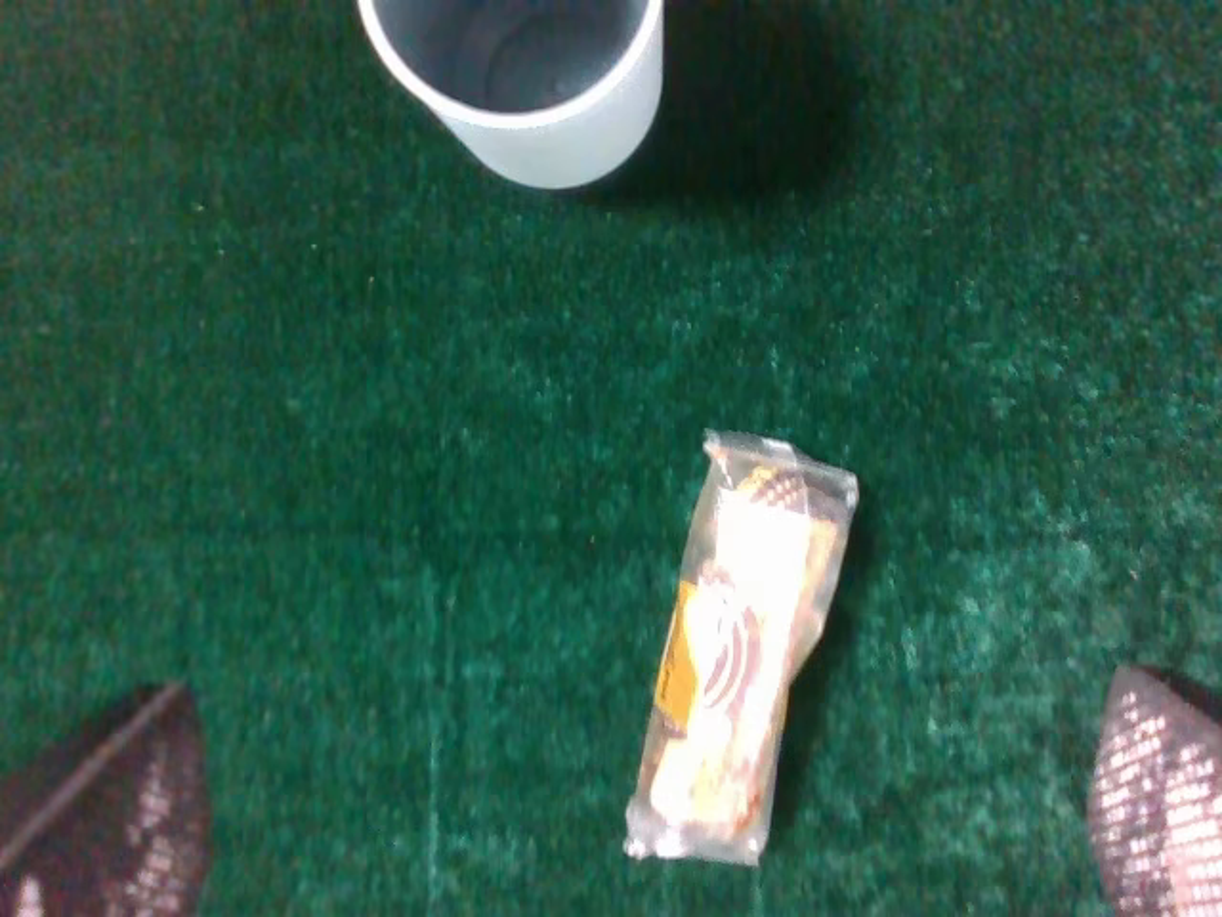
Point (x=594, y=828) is 0 mm above the table.
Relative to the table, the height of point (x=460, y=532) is 0 mm.
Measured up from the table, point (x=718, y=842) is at 27 mm.
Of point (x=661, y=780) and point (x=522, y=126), point (x=522, y=126) is higher.
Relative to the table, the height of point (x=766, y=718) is 32 mm.
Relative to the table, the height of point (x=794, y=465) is 20 mm.
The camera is 380 mm above the table.
